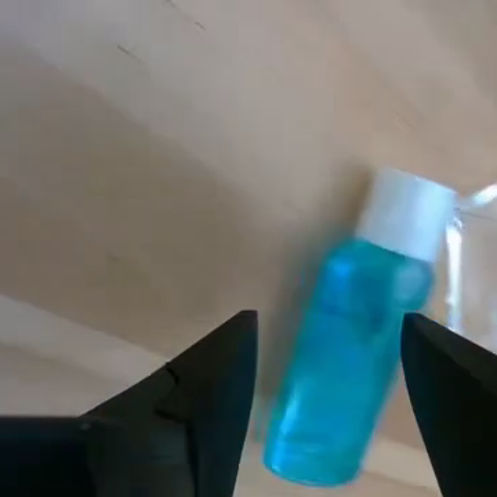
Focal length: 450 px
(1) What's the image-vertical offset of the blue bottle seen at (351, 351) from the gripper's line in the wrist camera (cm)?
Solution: 0.7 centimetres down
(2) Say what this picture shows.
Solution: A see-through blue bottle with a white cap lies on a pale surface between two black gripper fingers, next to a clear object at the right edge.
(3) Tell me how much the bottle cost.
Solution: I can't tell the bottle's price from the photo.
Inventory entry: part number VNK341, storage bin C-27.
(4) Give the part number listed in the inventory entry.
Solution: The part number is VNK341.
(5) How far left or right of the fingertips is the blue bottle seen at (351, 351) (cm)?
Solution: 0.6 centimetres right
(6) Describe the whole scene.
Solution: Two black gripper fingers reach in from the bottom of the view, with a translucent blue, white-capped bottle lying at a slant between them. The surface underneath is pale beige with soft shadows and a lighter band toward the lower left. Part of a clear, shiny object is visible at the right edge.
